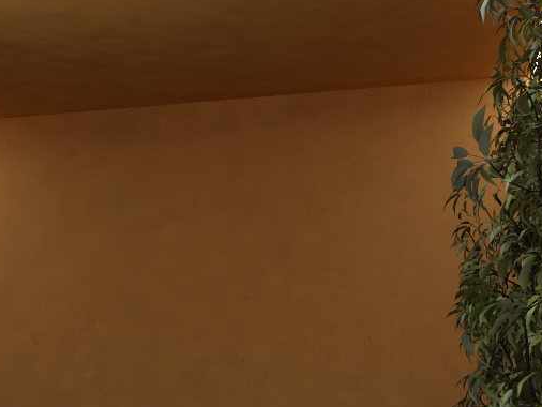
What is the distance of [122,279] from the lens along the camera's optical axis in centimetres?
815

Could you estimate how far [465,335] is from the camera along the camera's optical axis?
6.56 ft

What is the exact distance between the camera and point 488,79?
24.9 ft

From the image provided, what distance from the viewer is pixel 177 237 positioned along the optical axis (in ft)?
26.5

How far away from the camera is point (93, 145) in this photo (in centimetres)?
830

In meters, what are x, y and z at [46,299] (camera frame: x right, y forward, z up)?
(-2.00, 8.31, -0.85)

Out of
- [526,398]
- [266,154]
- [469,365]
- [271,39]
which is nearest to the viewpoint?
[526,398]

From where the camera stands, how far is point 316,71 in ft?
23.3

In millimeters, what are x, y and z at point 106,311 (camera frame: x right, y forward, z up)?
(-1433, 8167, -936)

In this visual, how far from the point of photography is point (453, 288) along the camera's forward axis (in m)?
7.52

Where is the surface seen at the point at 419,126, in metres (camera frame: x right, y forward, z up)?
(1.16, 7.68, 0.59)

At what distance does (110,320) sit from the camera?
8.15 meters

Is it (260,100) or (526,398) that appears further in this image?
(260,100)

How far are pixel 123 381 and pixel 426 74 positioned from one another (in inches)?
140

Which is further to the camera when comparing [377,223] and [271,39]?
[377,223]

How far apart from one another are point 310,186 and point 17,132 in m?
2.72

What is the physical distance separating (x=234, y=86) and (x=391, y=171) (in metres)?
1.42

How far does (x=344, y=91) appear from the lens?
25.7 ft

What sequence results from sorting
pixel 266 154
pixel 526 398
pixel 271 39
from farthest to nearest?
pixel 266 154 > pixel 271 39 > pixel 526 398

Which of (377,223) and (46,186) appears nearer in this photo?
(377,223)

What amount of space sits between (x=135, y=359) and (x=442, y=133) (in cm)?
316

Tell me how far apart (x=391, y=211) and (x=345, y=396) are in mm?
1532

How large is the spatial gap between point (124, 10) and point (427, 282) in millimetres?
3461
